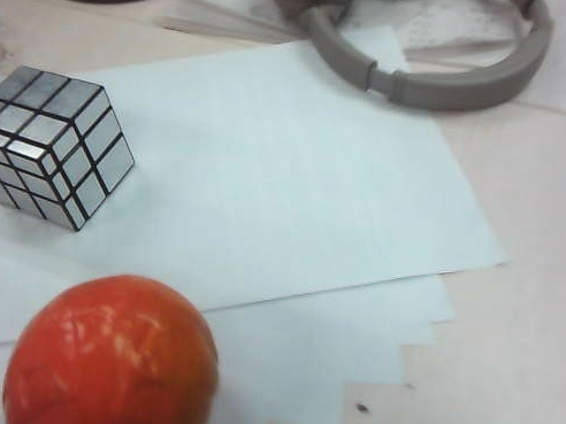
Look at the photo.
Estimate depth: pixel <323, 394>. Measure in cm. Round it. Around 23 cm.
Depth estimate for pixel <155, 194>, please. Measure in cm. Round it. About 31 cm.
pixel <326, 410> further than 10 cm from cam Yes
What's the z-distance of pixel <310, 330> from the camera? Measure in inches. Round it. Roughly 10 in.
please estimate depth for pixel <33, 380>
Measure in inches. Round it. The camera is 7 in from pixel <33, 380>.
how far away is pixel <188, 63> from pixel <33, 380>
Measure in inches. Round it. Around 11 in.
